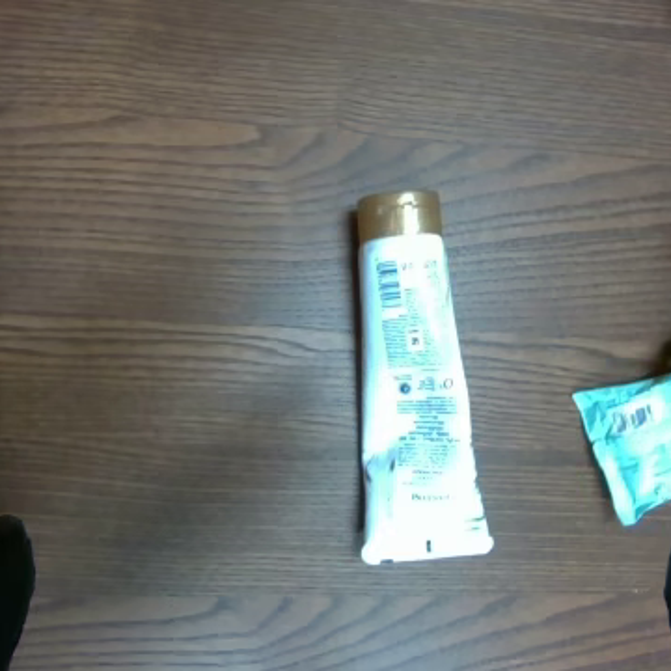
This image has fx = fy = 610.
Seen from the wrist camera, the gold cap near (401,213) is offset from the fingertips by 1.3 inches right.
Straight-line range from the fingertips to the tube near (425,519): 10.2 inches.
The range from the camera to the gold cap near (401,213) is 13.0 inches.
Measured from the fingertips, the barcode label near (388,271) is 9.7 inches away.
